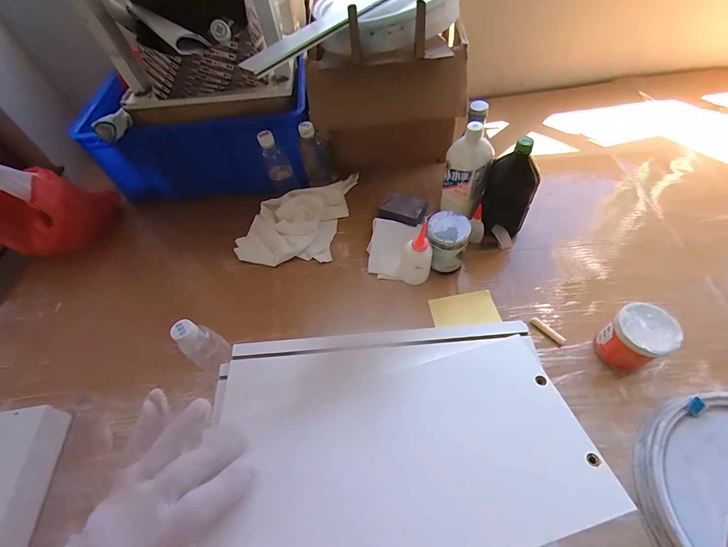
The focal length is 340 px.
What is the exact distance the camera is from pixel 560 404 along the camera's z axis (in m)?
0.282

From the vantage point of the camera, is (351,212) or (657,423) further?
(351,212)

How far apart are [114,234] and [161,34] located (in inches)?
20.92

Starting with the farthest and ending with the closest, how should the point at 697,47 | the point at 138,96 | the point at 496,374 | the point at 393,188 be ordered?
the point at 697,47 → the point at 393,188 → the point at 138,96 → the point at 496,374

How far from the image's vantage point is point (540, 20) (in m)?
1.012

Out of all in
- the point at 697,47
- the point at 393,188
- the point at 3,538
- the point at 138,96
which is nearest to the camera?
the point at 3,538

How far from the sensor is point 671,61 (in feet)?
3.658

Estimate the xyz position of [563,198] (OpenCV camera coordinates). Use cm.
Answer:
(47.5, -17.8, 82.2)

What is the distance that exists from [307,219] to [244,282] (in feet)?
0.664

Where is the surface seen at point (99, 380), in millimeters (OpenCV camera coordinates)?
(-537, 218, 700)

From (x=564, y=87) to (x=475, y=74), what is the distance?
0.355 metres

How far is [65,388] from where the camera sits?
26.98 inches

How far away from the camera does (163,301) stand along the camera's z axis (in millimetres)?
768

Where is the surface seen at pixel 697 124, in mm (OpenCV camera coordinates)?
(930, -417, 962)

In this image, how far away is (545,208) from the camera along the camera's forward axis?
0.836 metres

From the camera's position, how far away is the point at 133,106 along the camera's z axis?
2.293 ft

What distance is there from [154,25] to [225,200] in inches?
20.87

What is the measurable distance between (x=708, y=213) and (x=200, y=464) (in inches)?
43.22

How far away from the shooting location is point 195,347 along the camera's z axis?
522 millimetres

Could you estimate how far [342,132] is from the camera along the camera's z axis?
2.718 feet

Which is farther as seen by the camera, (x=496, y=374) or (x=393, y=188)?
(x=393, y=188)

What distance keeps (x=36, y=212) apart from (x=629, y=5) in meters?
1.660

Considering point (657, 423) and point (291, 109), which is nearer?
point (657, 423)
